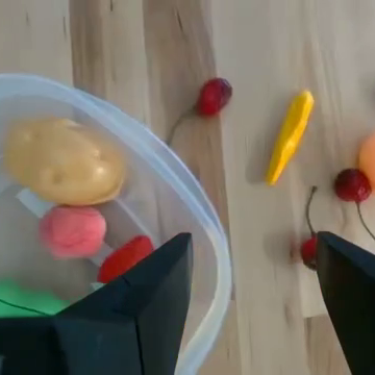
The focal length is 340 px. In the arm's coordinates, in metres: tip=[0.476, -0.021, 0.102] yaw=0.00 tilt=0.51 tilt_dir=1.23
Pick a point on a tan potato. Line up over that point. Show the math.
Tan potato: at (65, 160)
Going straight down, the gripper lands at: (211, 238)
Gap right in the image: about -0.077 m
Gap up in the image: about 0.037 m
Image right, in the arm's axes = (cos(yaw), sin(yaw)) = (cos(0.00), sin(0.00)) = (1.000, 0.000)
Image up, in the arm's axes = (-sin(yaw), cos(yaw)) = (0.000, 1.000)
Move = gap right * image right + gap up * image up = -0.077 * (1.000, 0.000) + 0.037 * (0.000, 1.000) = (-0.077, 0.037) m
New position = tip + move = (0.476, -0.021) + (-0.077, 0.037) = (0.399, 0.016) m
Length of the move = sqrt((-0.077)^2 + 0.037^2) = 0.085 m
Lined up before the move (within 0.02 m)? 0.085 >= 0.02, so no
